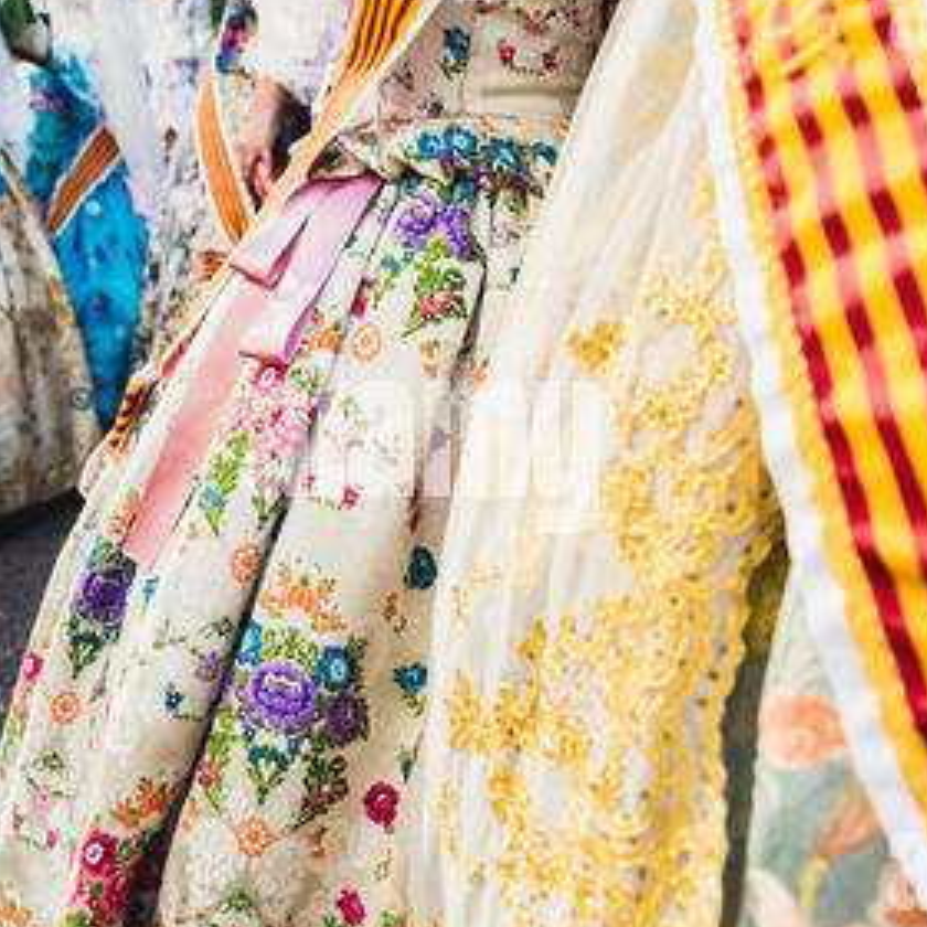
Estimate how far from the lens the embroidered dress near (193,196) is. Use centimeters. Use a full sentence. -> From where the picture was taken, the embroidered dress near (193,196) is about 238.9 cm away.
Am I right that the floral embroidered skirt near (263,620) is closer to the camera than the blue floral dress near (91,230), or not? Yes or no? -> yes
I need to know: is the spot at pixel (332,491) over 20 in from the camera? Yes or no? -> yes
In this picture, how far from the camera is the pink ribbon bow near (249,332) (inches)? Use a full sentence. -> The range from the camera to the pink ribbon bow near (249,332) is 46.6 in.
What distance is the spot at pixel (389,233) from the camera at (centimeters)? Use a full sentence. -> The z-distance from the camera to the spot at pixel (389,233) is 118.4 cm.
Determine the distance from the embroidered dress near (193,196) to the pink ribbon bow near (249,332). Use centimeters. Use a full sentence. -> Taking depth into account, the embroidered dress near (193,196) and the pink ribbon bow near (249,332) are 131.9 cm apart.
